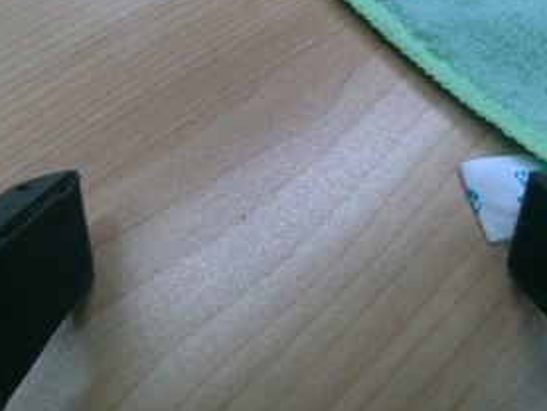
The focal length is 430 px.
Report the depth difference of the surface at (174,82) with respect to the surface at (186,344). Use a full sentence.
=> Depth-wise, the surface at (174,82) exceeds the surface at (186,344) by 0.024 m.
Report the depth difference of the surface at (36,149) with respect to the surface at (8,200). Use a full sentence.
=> Depth-wise, the surface at (36,149) exceeds the surface at (8,200) by 0.037 m.
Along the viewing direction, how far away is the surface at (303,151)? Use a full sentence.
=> In this image, the depth of the surface at (303,151) is roughly 0.107 m.
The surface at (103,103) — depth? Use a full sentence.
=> The surface at (103,103) sits 0.112 m from the camera.
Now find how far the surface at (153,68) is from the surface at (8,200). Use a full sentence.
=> The straight-line distance between the surface at (8,200) and the surface at (153,68) is 0.060 m.
